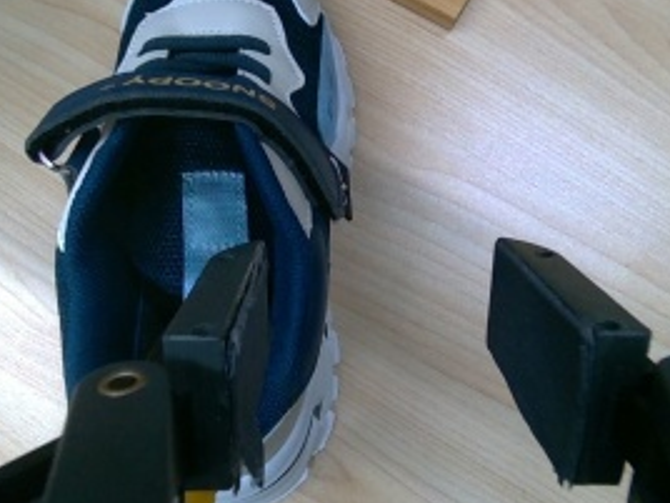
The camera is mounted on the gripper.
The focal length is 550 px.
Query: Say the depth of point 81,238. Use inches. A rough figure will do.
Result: Maybe 5 inches.
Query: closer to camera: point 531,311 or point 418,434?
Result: point 531,311
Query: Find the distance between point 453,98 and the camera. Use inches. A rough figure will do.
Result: Maybe 9 inches.
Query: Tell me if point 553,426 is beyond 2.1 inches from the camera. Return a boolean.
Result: True
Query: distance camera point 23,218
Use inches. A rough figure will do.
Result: Roughly 9 inches from the viewpoint.
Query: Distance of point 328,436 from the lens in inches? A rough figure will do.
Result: The camera is 8 inches from point 328,436.
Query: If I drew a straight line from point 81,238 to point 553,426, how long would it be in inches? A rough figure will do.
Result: ~5 inches
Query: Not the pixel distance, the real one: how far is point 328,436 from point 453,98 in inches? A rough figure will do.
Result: Approximately 6 inches.
